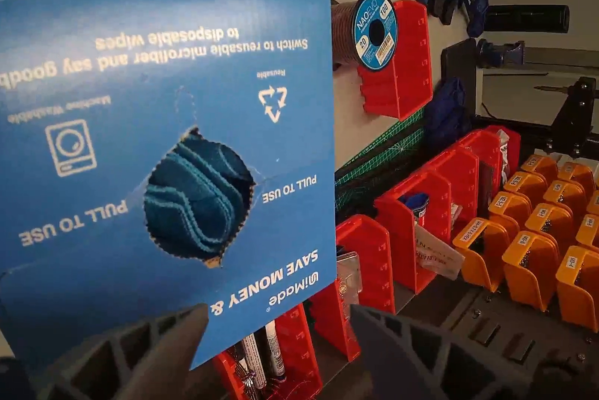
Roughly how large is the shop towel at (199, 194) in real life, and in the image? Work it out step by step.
Real size ~ 5.4 cm
Edge pixels: (164, 250), (229, 147)
Size in the image = sqrt((229 - 164)**2 + (250 - 147)**2) = 122 px
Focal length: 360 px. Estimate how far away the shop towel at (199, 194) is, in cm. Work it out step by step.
Depth = focal length * real size / size in the image = 360 * 5.4 / 122 = 15.9 cm
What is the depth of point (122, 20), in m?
0.122
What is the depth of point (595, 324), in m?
0.421
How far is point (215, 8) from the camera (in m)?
0.142
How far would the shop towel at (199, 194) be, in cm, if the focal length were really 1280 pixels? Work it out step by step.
Depth = focal length * real size / size in the image = 1280 * 5.4 / 122 = 56.7 cm
